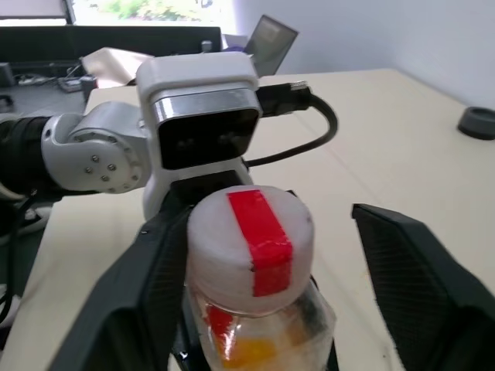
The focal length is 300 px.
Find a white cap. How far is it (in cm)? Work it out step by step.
Position in the image: (251, 232)
Edges: (250, 185), (250, 313)
Span in the image = 313 - 185 = 128 px
Physical span ≈ 4.1 cm
Depth = focal length * physical span / span in the image = 300 * 4.1 / 128 = 9.6 cm
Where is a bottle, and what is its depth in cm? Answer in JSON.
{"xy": [264, 318], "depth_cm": 9.3}
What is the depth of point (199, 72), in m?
0.118
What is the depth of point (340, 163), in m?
0.448
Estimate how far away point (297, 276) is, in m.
0.089
